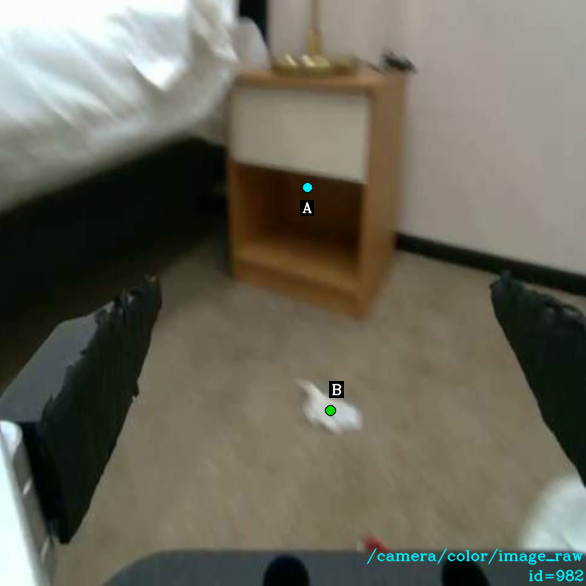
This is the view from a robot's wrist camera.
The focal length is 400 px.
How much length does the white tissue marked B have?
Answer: Maybe 11.8 centimetres.
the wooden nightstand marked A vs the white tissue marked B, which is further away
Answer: The wooden nightstand.
